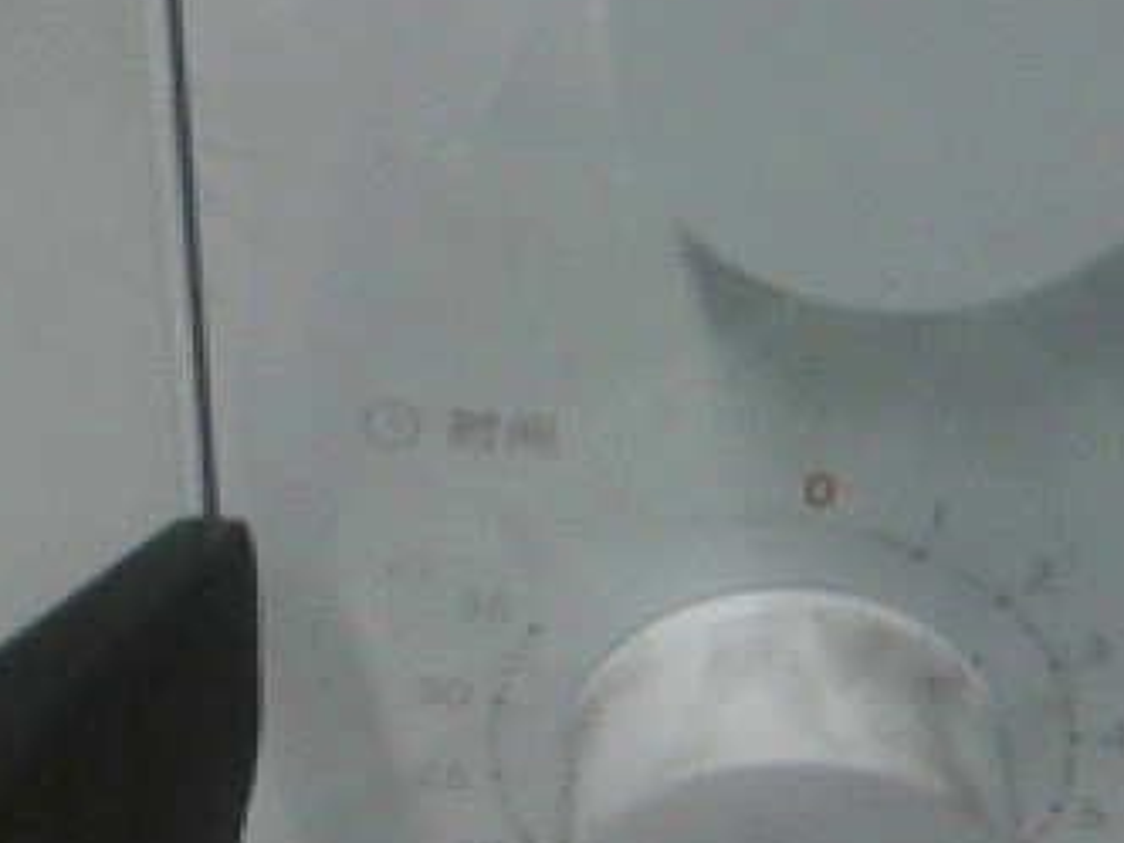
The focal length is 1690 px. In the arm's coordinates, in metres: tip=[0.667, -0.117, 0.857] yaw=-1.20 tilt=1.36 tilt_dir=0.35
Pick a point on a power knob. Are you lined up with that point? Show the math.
Power knob: at (925, 18)
Where the gripper would land if lowered straight down: (775, 647)
Gap right in the picture ≈ 0.004 m
Gap up in the picture ≈ 0.001 m
Picture right, in the arm's axes = (cos(yaw), sin(yaw)) = (cos(-1.20), sin(-1.20)) = (0.362, -0.932)
Picture up, in the arm's axes = (-sin(yaw), cos(yaw)) = (0.932, 0.362)
Move = gap right × picture right + gap up × picture up = 0.004 × (0.362, -0.932) + 0.001 × (0.932, 0.362) = (0.002, -0.003) m
Goal = tip + move = (0.667, -0.117) + (0.002, -0.003) = (0.669, -0.120) m
Distance to move = √(0.002² + (-0.003)²) = 0.004 m
Lined up (within 0.02 m)? 0.004 < 0.02, so yes
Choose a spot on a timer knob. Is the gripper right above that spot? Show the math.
Timer knob: at (790, 817)
Where the gripper would land if lowered straight down: (775, 647)
Gap right in the picture ≈ 0.003 m
Gap up in the picture ≈ -0.004 m
Picture right, in the arm's axes = (cos(yaw), sin(yaw)) = (cos(-1.20), sin(-1.20)) = (0.362, -0.932)
Picture up, in the arm's axes = (-sin(yaw), cos(yaw)) = (0.932, 0.362)
Move = gap right × picture right + gap up × picture up = 0.003 × (0.362, -0.932) + (-0.004) × (0.932, 0.362) = (-0.003, -0.004) m
Goal = tip + move = (0.667, -0.117) + (-0.003, -0.004) = (0.664, -0.121) m
Distance to move = √((-0.003)² + (-0.004)²) = 0.005 m
Lined up (within 0.02 m)? 0.005 < 0.02, so yes
